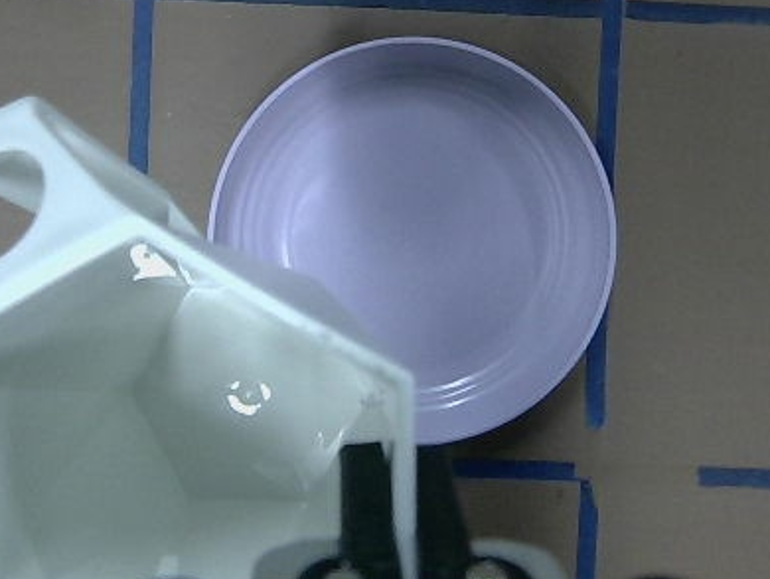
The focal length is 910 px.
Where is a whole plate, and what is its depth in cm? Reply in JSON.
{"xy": [415, 174], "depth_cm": 46.4}
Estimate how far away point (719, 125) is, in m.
0.47
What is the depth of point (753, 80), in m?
0.47
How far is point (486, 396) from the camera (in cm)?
45.9
